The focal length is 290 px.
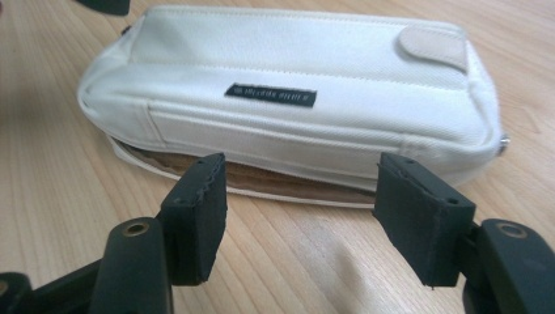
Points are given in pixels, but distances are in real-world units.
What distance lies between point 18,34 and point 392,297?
37.7 centimetres

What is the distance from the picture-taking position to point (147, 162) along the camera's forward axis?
16.6cm

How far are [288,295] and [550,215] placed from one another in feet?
0.452

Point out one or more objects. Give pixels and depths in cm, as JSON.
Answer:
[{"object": "small black label", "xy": [271, 94], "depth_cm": 12.9}]

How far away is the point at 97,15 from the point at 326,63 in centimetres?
25.8

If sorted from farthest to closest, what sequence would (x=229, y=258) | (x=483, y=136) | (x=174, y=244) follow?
1. (x=229, y=258)
2. (x=483, y=136)
3. (x=174, y=244)

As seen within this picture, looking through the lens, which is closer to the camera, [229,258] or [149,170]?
[229,258]

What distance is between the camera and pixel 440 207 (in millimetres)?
70

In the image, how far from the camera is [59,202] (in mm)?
165

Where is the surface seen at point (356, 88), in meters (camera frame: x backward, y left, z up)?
(-0.136, -0.038, 0.033)

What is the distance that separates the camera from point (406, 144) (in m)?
0.118

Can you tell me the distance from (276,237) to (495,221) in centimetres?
9.8

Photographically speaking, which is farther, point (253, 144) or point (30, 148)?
point (30, 148)

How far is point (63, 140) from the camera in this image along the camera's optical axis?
0.629 ft

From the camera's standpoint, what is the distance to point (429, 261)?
0.242ft

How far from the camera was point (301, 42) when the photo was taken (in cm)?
16.1

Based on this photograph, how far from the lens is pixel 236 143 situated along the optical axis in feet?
0.443

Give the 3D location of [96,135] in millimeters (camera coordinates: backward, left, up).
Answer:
(-192, 123, 14)
